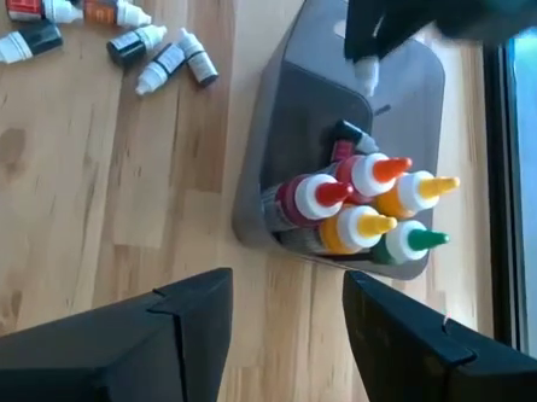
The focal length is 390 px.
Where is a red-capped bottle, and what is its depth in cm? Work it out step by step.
Position in the image: (303, 201)
Endpoints: (304, 175), (311, 226)
Span in the image = sqrt((311 - 304)**2 + (226 - 175)**2) = 51 px
True span ~ 3.3 cm
Depth = focal length * true span / span in the image = 390 * 3.3 / 51 = 25.2 cm
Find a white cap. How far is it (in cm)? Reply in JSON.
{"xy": [136, 22], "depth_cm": 29.7}
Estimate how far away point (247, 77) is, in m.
0.344
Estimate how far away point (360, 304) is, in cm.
9.1
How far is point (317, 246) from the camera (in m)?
0.253
